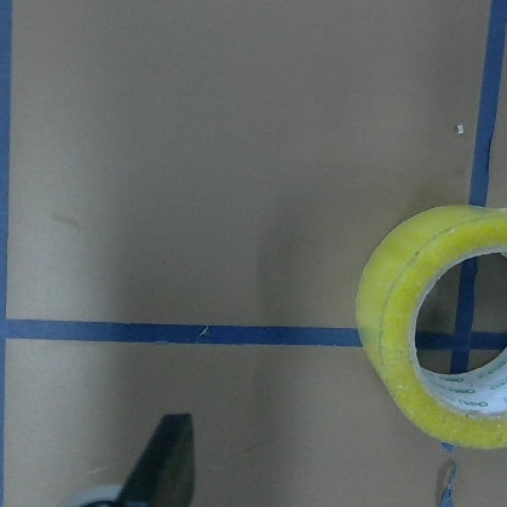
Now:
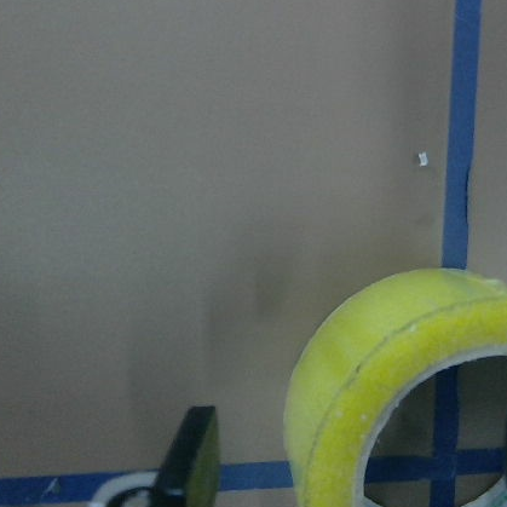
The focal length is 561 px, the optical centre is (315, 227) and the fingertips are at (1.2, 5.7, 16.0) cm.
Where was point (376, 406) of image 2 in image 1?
[426, 277]
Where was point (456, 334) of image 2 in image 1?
[479, 236]
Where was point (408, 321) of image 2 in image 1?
[449, 226]
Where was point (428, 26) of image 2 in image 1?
[469, 38]
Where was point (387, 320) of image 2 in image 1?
[435, 227]
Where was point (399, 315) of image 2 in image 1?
[443, 224]
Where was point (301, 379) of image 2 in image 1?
[372, 269]
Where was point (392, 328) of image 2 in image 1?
[439, 230]
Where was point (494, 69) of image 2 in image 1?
out of view
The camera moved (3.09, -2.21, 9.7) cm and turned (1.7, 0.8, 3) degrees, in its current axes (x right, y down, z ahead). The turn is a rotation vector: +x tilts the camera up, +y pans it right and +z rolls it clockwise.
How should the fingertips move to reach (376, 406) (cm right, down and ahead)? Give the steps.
Match in image 1: (426, 277)
Lens distortion: small
With the camera's turn undone = (426, 277) rotated by (-1.7, -0.8, -3) degrees = (421, 288)
Disparity in y = 288 - 406 = -118 px
Pixels from centre = 288 - 227 = 61 px
Depth = (focal length × move down - pixels from centre × move ahead) / disparity = (561 × (-2.21) - 61 × 9.7) / (-118) = (-1239.81 - 591.7) / (-118) = -1831.51 / (-118) = 15.5 cm
Right of the camera = (x - centre x) × depth / focal length = (376 - 315) × 15.5 / 561 = 1.7 cm
Down from the camera = (y - centre y) × depth / focal length = (406 - 227) × 15.5 / 561 = 4.9 cm
Offset = (right, down, depth) - fingertips = (1.7, 4.9, 15.5) - (1.2, 5.7, 16.0) = (0.5, -0.8, -0.5) cm
Would the fingertips close on that exact spot? yes
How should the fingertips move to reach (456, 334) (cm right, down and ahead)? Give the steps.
Match in image 1: (479, 236)
Lens distortion: small
With the camera's turn undone = (479, 236) rotated by (-1.7, -0.8, -3) degrees = (471, 244)
Disparity in y = 244 - 334 = -90 px
Pixels from centre = 244 - 227 = 17 px
Depth = (focal length × move down - pixels from centre × move ahead) / disparity = (561 × (-2.21) - 17 × 9.7) / (-90) = (-1239.81 - 164.9) / (-90) = -1404.71 / (-90) = 15.6 cm
Right of the camera = (x - centre x) × depth / focal length = (456 - 315) × 15.6 / 561 = 3.9 cm
Down from the camera = (y - centre y) × depth / focal length = (334 - 227) × 15.6 / 561 = 3.0 cm
Offset = (right, down, depth) - fingertips = (3.9, 3.0, 15.6) - (1.2, 5.7, 16.0) = (2.7, -2.7, -0.4) cm
Would the fingertips close on that exact spot? no
